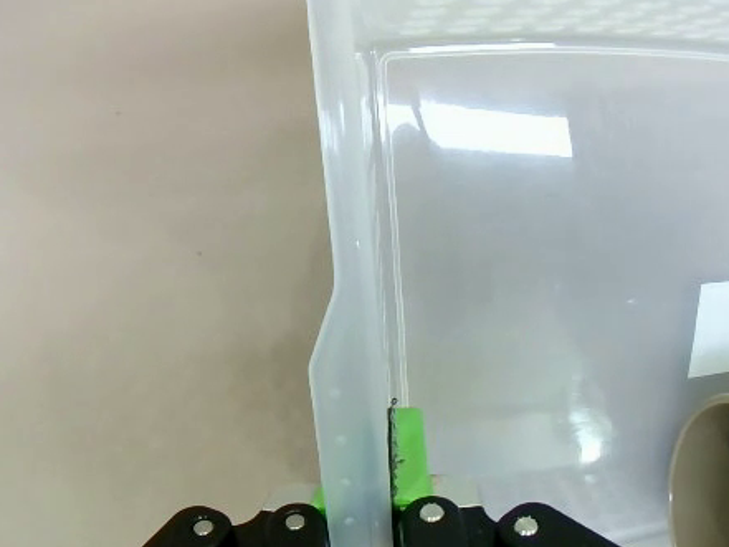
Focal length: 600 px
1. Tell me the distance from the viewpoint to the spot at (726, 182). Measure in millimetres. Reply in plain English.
It's 177 mm away.
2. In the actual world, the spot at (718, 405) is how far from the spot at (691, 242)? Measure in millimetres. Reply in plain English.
About 55 mm apart.
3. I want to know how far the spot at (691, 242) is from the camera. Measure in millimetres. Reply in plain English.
I'd estimate 182 mm.
